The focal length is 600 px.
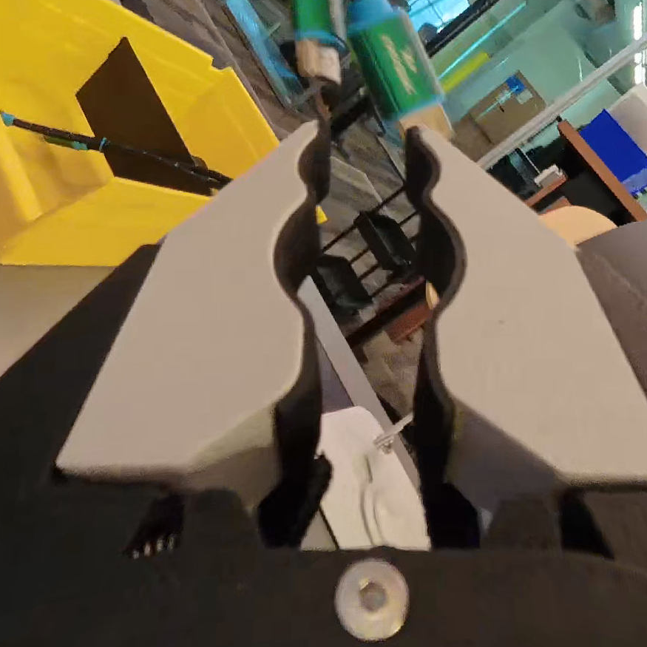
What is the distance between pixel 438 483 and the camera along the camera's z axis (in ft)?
2.133

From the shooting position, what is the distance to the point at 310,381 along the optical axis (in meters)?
0.077

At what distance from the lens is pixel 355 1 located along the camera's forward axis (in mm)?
138

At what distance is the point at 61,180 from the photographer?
1.529ft

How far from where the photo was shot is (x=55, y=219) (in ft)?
1.151

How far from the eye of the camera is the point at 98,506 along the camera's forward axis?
68mm

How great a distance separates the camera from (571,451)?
6.8cm

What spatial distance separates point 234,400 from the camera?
0.247 ft
